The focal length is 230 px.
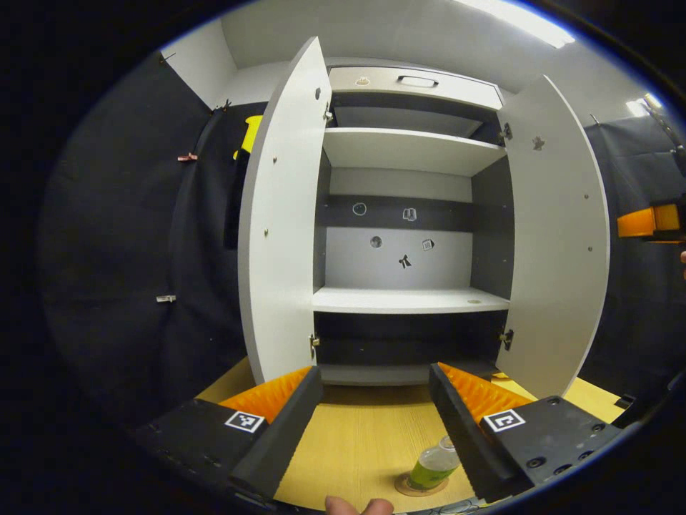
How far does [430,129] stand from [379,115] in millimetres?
200

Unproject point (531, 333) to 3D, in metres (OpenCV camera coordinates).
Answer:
(0.376, 0.179, 0.323)

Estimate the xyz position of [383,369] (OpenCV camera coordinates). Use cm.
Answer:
(9.2, 31.5, 49.8)

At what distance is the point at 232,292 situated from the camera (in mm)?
945

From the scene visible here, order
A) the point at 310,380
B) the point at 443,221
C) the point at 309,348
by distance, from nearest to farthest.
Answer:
1. the point at 310,380
2. the point at 309,348
3. the point at 443,221

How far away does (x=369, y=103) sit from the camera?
20.97 inches

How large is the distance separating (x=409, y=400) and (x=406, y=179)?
0.786 m

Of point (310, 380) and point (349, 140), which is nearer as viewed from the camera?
point (310, 380)

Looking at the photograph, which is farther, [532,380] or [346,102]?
[346,102]

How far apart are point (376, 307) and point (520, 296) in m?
0.323

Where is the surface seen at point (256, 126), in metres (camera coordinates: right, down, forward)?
(-0.474, -0.751, 0.936)

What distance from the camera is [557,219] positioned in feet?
0.903

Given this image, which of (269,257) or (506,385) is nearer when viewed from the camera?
(269,257)

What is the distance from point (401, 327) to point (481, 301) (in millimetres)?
307

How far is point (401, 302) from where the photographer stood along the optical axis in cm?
49.2

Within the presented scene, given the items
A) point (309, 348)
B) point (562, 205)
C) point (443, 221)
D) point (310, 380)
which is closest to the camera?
point (310, 380)

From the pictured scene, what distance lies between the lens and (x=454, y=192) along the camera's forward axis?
693 mm

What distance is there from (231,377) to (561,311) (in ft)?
3.008

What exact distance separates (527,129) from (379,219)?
1.778 feet

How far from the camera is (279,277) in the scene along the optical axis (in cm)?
30.1

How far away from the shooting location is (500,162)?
48.4 centimetres

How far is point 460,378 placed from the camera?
10.4 centimetres

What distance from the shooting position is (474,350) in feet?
1.785
